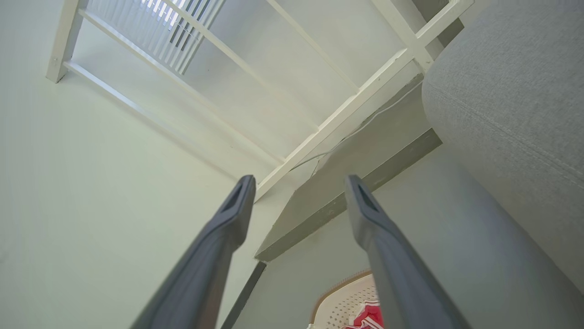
Q1. Which object lies further away from the lens, the point at x=278, y=189 or the point at x=329, y=182?
[A] the point at x=329, y=182
[B] the point at x=278, y=189
A1. [B]

Q2. Which object lies further away from the lens, the point at x=522, y=310 or the point at x=119, y=39?
[A] the point at x=522, y=310
[B] the point at x=119, y=39
A2. [B]

Q3. Which object lies further away from the lens, the point at x=235, y=110 or the point at x=328, y=299?
[A] the point at x=328, y=299
[B] the point at x=235, y=110
A3. [B]

Q4. How far is the point at x=229, y=124 from where the picture was taken?
[A] 53 inches
[B] 33 inches
A4. [B]

Q5. Estimate the distance that separates the point at x=522, y=310 and the point at x=235, y=110.
[A] 78 inches
[B] 11 inches
[C] 21 inches
[D] 41 inches
A5. [D]

